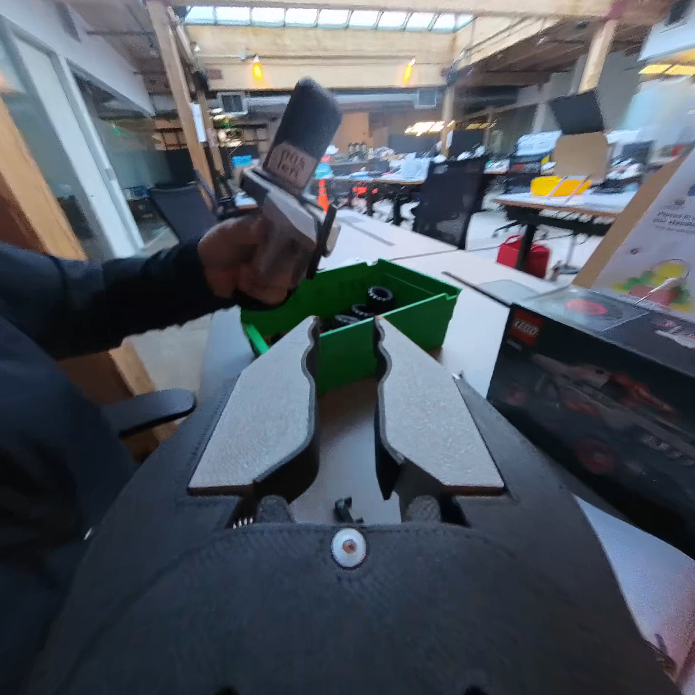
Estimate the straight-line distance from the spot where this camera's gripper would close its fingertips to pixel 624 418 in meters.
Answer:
0.242

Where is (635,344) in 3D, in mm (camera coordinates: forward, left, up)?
(221, -218, 2)

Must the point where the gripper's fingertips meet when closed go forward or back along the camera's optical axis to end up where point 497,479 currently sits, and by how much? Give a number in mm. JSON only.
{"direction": "back", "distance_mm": 88}

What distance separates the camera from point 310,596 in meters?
0.044

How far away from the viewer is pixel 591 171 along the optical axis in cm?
164.8

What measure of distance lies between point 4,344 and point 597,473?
530 mm

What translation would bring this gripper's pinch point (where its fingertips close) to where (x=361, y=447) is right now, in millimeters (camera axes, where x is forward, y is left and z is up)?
(173, -16, -126)

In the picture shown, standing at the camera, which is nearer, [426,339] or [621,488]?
[621,488]

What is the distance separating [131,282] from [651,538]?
536mm

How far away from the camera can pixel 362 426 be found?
1.148ft

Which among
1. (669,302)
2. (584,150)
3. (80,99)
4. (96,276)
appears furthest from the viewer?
(80,99)

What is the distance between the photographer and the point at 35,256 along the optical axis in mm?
324

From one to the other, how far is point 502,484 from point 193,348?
2227 millimetres

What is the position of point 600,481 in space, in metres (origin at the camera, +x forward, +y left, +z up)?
(0.259, -0.225, -0.119)

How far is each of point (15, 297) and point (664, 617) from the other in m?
0.582

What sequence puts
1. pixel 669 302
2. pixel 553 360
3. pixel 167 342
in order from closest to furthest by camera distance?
pixel 553 360 → pixel 669 302 → pixel 167 342

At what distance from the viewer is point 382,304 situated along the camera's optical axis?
1.765ft

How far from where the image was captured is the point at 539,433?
1.000 feet

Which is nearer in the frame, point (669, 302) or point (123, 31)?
point (669, 302)

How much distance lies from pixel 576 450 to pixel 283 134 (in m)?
0.396

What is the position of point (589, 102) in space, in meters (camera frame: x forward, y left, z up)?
(1.423, -1.183, 1.194)

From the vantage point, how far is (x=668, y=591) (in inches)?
7.31

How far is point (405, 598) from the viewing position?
44 mm

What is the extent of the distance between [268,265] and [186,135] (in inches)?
212.20

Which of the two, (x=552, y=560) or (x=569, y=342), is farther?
(x=569, y=342)

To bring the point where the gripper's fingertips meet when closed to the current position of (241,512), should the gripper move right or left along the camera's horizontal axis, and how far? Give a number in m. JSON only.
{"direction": "left", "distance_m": 0.022}

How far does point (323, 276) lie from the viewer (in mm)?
527
